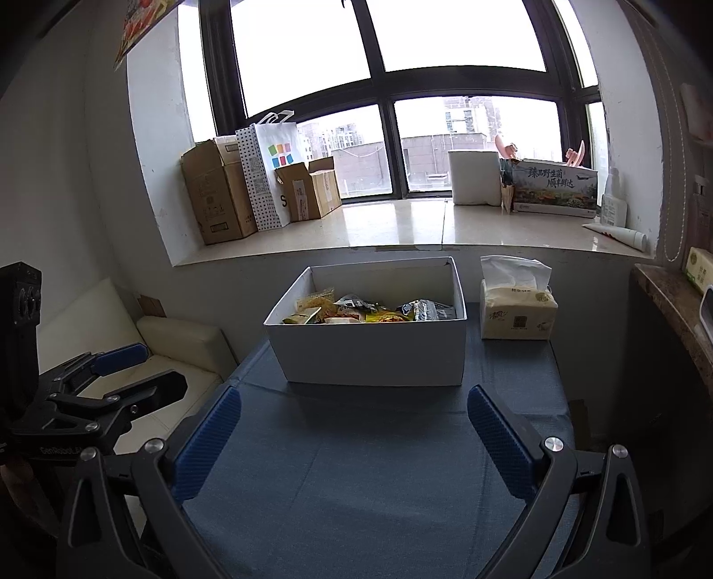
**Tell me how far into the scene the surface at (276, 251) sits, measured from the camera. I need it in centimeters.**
About 67.6 cm from the camera.

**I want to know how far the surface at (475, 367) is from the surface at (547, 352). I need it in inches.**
About 5.6 in apart.

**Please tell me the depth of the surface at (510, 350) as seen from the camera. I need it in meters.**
Somewhere near 0.412 m.

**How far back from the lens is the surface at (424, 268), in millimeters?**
About 504 mm.

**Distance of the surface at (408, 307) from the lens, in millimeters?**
452 mm or so.

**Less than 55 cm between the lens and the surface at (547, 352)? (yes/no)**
yes

